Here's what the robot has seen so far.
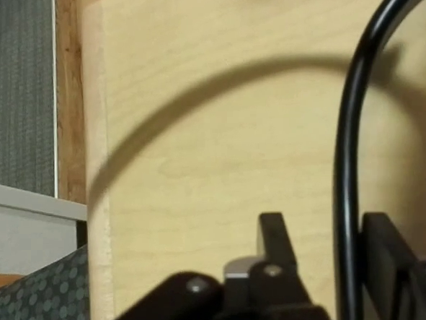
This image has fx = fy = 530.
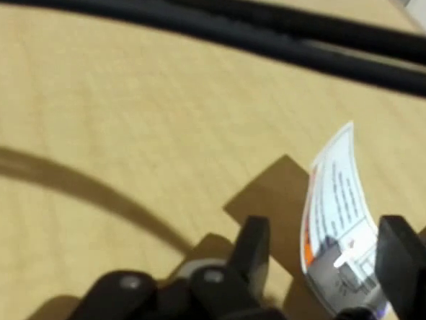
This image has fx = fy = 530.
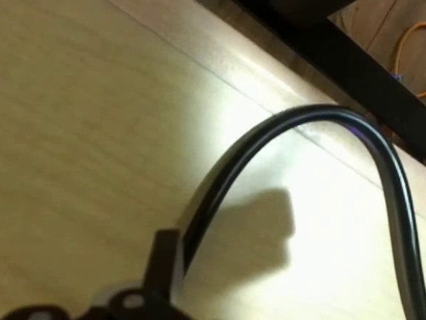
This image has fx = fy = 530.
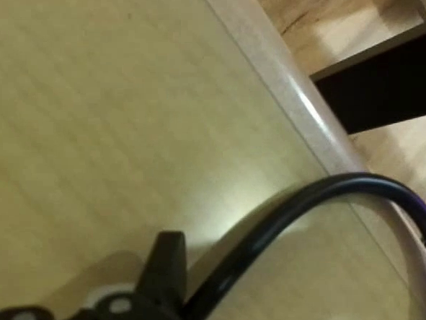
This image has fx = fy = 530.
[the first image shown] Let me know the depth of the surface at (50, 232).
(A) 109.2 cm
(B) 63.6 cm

(A)

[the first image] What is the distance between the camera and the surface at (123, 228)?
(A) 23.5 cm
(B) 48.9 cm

(A)

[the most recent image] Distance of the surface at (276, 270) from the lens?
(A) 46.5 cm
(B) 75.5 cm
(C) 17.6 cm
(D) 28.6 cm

(C)

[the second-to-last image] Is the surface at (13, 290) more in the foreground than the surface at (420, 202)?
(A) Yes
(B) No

(A)

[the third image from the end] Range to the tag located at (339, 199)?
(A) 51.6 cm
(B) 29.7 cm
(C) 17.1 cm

(C)

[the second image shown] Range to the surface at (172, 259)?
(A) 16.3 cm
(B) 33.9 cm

(A)

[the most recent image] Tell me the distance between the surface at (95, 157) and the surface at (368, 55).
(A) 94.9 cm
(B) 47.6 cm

(B)

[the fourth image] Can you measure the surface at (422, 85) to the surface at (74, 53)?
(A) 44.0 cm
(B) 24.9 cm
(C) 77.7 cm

(A)

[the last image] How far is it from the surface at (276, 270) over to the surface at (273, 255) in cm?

0.5 cm

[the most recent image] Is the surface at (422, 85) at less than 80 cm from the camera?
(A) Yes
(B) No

(A)

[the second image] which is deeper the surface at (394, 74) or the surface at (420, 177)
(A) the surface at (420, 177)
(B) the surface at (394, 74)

(A)

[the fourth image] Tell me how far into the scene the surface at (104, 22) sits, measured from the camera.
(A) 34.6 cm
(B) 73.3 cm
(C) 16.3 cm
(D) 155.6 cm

(C)

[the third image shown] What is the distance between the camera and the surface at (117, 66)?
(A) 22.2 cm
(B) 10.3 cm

(A)

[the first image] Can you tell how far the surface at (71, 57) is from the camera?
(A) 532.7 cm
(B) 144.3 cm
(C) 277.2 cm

(B)

